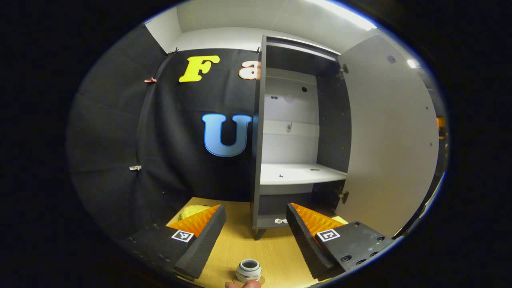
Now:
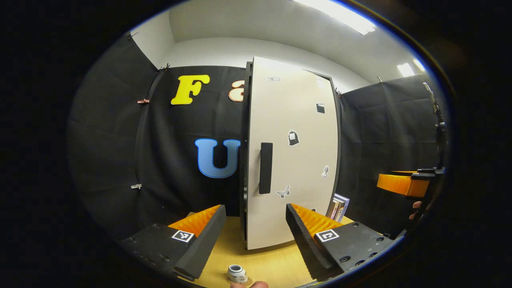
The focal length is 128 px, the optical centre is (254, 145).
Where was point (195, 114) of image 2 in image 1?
[204, 91]
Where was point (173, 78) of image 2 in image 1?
[182, 59]
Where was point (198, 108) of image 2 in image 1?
[207, 85]
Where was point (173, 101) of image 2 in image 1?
[181, 79]
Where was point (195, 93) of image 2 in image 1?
[204, 71]
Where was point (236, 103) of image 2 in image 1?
[246, 80]
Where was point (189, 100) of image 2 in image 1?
[198, 77]
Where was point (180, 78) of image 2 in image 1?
[189, 59]
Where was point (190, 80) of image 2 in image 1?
[199, 60]
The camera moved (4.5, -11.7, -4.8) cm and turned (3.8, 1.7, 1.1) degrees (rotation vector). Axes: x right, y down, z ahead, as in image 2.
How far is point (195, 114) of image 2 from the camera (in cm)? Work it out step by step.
Same point in image 1: (204, 91)
Lens distortion: too large to triangulate
Depth: about 83.0 cm
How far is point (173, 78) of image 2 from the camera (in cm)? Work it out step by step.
Same point in image 1: (182, 59)
Lens distortion: too large to triangulate
Depth: about 80.7 cm
